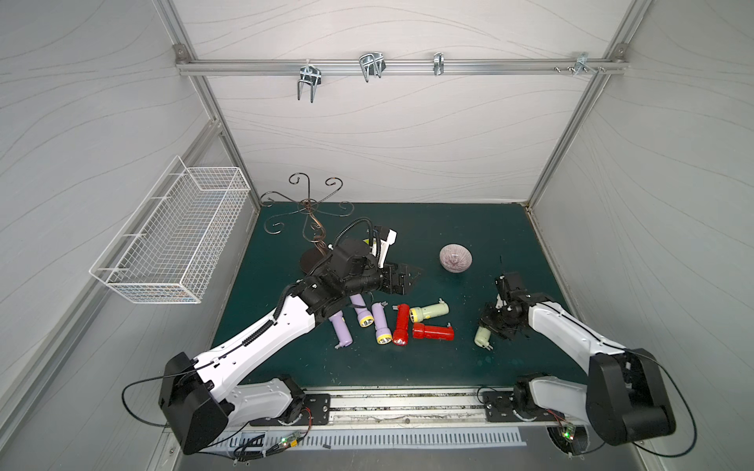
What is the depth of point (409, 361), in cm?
83.7
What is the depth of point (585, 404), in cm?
46.6
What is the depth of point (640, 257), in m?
0.75
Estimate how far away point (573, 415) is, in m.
0.53
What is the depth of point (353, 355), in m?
0.84
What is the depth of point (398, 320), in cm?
88.5
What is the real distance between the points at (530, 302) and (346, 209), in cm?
49.7
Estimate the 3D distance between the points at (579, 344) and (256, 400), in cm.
59.1
